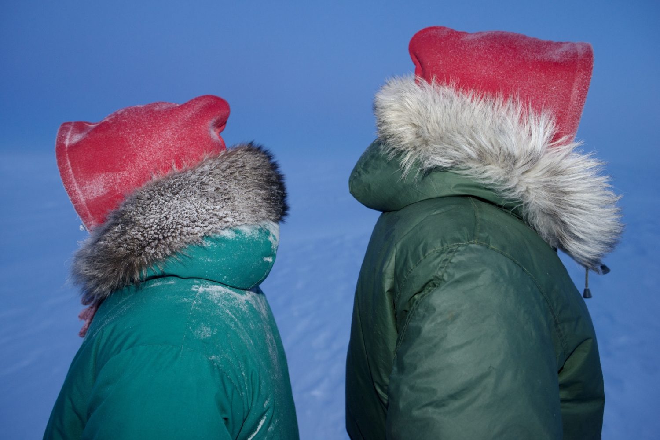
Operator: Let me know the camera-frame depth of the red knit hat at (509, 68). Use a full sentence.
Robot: From the viewpoint of this photo, the red knit hat at (509, 68) is 956 mm away.
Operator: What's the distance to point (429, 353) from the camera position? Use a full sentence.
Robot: From the viewpoint of this photo, point (429, 353) is 779 mm away.
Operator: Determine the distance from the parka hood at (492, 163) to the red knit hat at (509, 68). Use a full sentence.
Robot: As the crow flies, the parka hood at (492, 163) to the red knit hat at (509, 68) is 173 mm.
